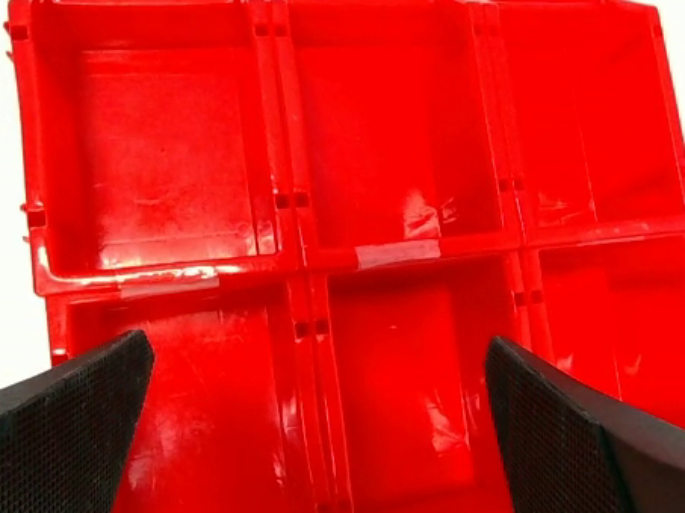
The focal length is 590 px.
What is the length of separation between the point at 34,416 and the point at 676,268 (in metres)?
0.367

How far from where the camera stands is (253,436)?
0.347 m

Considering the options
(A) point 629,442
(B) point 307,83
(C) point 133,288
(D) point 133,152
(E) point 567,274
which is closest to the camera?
(A) point 629,442

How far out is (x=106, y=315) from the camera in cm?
31.3

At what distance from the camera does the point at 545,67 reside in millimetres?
423

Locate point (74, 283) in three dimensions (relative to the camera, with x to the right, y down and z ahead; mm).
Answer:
(-119, 12, 262)

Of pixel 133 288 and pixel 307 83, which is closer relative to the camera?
pixel 133 288

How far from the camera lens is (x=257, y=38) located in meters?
0.300

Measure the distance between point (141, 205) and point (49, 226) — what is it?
0.288 feet

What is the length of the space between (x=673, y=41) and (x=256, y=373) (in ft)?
1.325

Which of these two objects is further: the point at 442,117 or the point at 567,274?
the point at 567,274

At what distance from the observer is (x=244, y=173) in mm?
366

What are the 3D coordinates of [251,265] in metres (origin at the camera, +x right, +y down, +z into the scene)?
(-0.043, 0.004, 0.281)

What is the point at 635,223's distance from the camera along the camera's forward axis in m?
0.336

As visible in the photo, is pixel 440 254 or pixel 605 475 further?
pixel 440 254

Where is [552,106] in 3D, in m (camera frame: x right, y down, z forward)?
(0.149, -0.106, 0.423)

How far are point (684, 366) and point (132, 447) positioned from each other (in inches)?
13.19

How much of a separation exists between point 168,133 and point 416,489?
0.267m

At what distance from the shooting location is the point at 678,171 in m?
0.351

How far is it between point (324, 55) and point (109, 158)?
14.9 cm

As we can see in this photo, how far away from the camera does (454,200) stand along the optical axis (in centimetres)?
36.6

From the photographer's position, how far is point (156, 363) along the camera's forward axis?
1.123ft

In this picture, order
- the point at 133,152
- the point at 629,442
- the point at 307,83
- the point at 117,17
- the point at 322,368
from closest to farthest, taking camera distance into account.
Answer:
the point at 629,442
the point at 322,368
the point at 117,17
the point at 133,152
the point at 307,83
